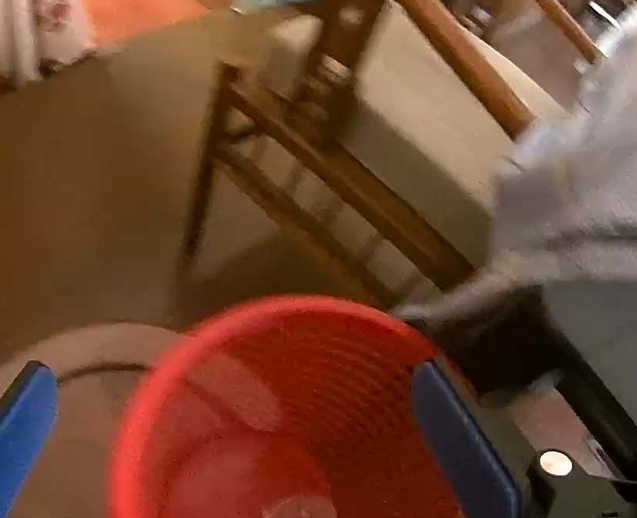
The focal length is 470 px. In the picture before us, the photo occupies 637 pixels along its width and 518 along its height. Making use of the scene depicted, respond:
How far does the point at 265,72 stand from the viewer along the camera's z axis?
1.896ft

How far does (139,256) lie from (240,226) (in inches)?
9.18

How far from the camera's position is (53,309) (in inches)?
29.98

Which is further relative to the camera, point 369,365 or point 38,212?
point 38,212

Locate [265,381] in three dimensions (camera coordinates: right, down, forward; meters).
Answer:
(-0.032, 0.079, 0.295)

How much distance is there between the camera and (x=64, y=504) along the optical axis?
0.290m

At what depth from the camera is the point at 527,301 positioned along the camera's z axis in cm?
21.3

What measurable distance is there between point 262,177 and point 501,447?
61.3cm

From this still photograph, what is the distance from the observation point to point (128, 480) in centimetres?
17.0

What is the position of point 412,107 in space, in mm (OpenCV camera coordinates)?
(116, -177, 536)

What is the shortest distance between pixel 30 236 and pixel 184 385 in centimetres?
77.8

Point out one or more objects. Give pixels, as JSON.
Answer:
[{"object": "red mesh wastebasket", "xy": [297, 489]}]

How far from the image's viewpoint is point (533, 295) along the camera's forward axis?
20.6 cm

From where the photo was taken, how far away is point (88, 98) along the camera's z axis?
1118mm

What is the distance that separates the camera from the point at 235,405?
0.969 ft

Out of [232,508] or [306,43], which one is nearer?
[232,508]

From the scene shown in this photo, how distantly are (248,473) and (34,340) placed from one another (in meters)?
0.614

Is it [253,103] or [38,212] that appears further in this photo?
[38,212]
